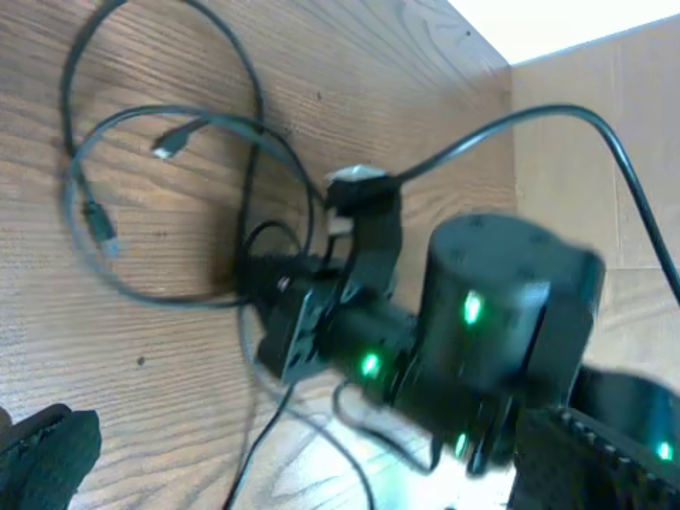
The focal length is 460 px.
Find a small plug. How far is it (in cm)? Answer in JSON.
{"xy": [98, 221], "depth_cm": 26.9}
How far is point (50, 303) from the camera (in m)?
0.248
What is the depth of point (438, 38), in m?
0.660
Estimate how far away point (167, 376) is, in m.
0.304
